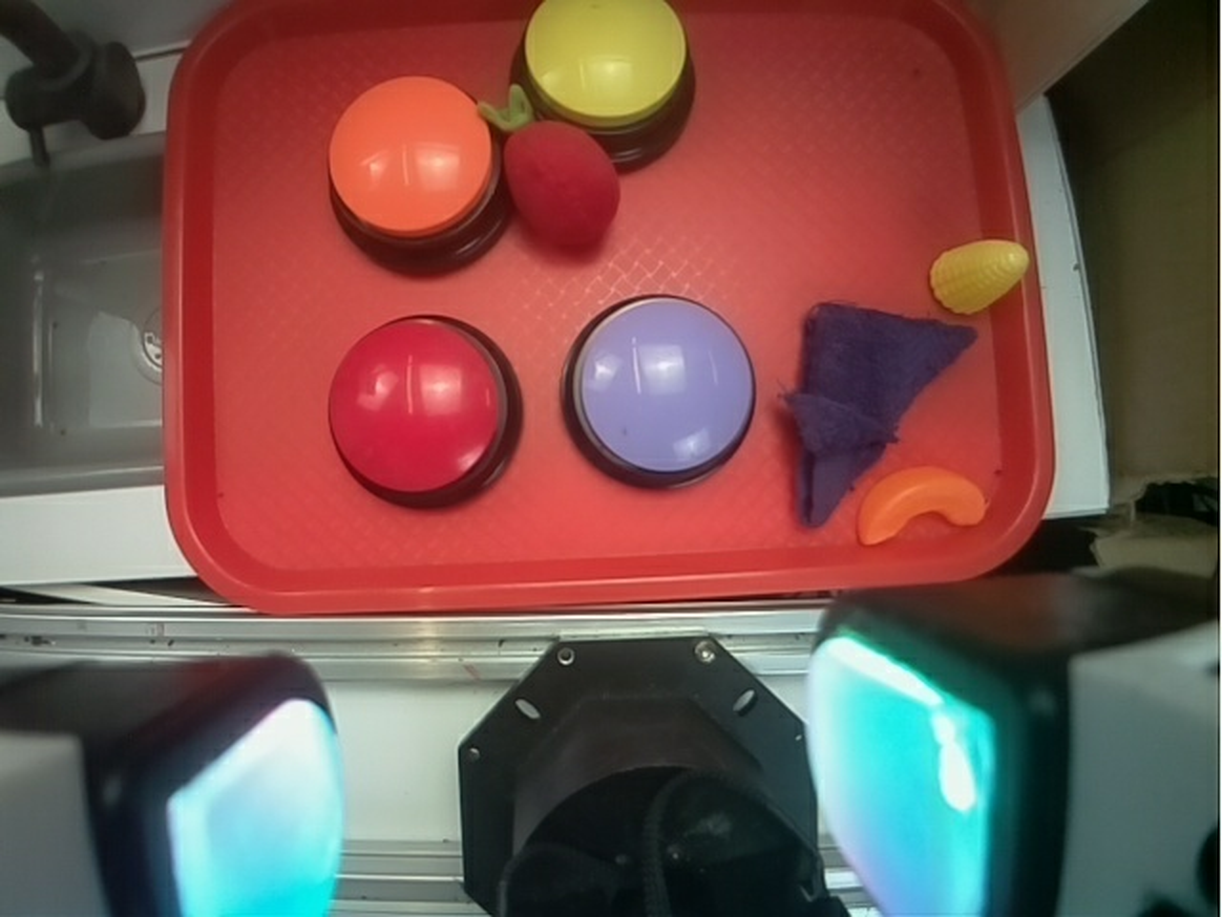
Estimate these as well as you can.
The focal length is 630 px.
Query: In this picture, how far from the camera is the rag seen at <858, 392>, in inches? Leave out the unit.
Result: 11.0
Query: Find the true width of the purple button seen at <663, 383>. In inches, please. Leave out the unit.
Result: 3.2
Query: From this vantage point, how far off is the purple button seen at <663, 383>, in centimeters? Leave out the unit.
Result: 26.6
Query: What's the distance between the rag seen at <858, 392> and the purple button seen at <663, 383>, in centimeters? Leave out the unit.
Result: 9.1
